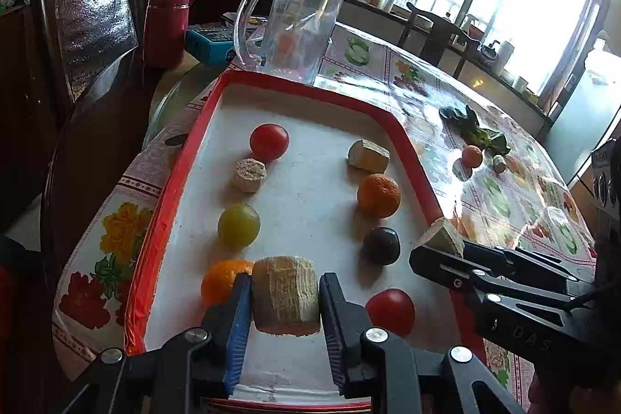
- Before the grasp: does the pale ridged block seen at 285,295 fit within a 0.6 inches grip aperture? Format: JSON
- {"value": false}
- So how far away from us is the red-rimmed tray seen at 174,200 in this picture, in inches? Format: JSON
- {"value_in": 6.5}
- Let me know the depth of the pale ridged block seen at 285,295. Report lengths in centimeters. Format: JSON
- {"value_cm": 10.6}
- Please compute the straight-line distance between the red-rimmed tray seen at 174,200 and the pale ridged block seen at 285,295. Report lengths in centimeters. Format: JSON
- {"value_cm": 9.7}
